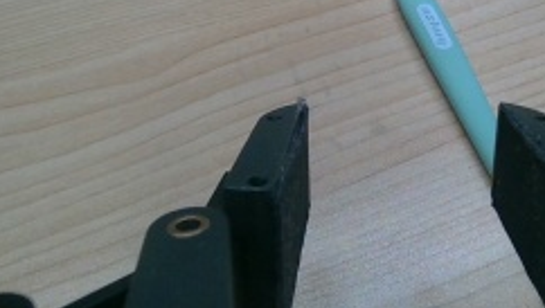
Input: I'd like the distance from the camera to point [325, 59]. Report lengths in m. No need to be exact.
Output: I'd say 0.19 m.
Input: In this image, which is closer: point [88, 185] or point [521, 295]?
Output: Point [521, 295] is the nearer one.
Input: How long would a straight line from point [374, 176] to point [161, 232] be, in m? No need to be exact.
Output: Best guess: 0.10 m.
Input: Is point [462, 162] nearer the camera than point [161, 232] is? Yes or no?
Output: no
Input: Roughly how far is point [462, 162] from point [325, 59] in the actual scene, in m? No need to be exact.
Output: My estimate is 0.07 m.
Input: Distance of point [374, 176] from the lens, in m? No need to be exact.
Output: It's about 0.16 m away.
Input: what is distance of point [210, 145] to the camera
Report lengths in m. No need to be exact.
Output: I'd estimate 0.18 m.
